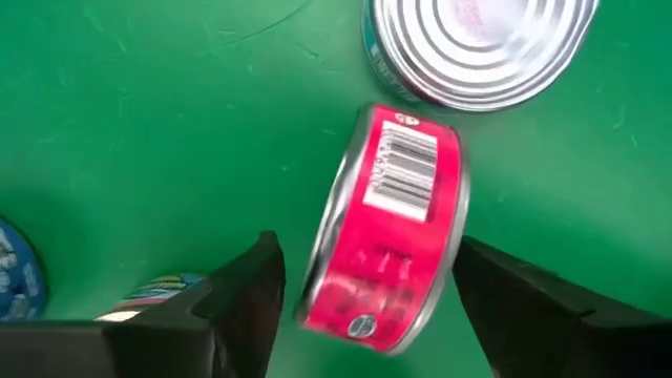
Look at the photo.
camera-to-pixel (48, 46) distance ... 6.0 in
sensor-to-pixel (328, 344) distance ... 7.3 in
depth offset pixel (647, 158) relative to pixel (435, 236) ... 3.1 in
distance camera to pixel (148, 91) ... 6.2 in
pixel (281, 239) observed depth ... 6.8 in
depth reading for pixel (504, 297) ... 3.1 in
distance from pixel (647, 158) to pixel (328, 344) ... 7.4 in
